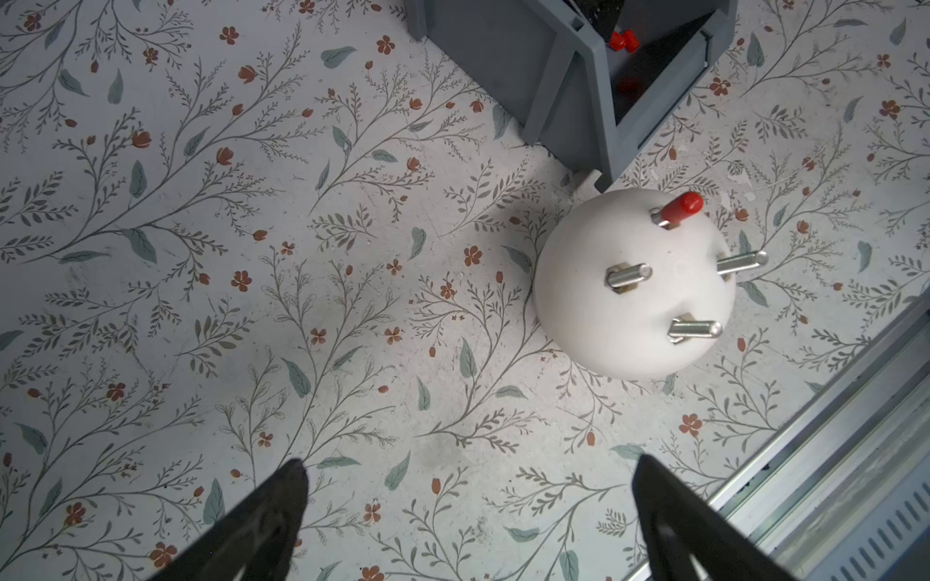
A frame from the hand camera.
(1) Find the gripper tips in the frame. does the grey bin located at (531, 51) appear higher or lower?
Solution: higher
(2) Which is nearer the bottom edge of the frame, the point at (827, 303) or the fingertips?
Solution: the fingertips
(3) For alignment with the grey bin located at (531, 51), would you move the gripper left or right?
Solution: right
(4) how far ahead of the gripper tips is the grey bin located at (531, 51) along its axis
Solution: 0.205 m
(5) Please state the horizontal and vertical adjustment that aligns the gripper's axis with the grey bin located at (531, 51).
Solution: 0.045 m to the right; 0.123 m up
